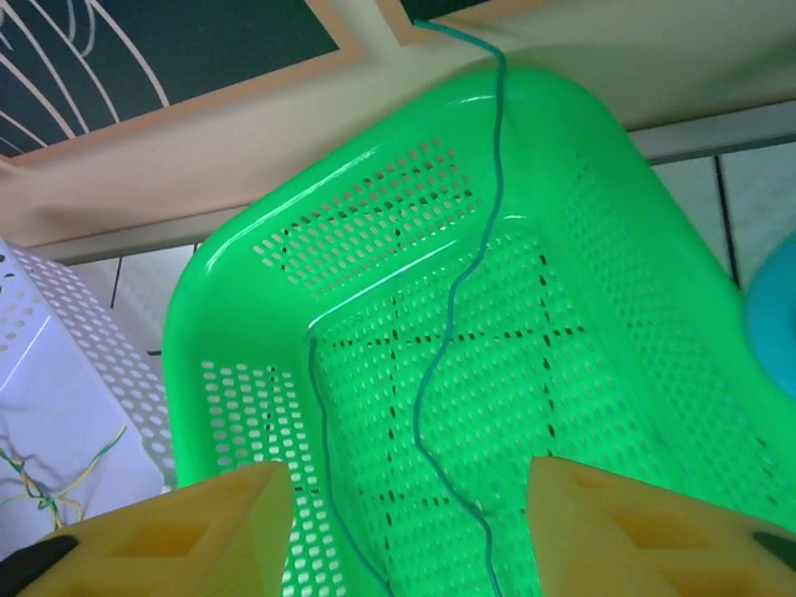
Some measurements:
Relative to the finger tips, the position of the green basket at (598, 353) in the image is higher.
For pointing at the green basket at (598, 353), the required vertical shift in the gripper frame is down.
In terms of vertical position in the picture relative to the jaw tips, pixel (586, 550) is further down.
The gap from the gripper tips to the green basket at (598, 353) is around 21.3 centimeters.
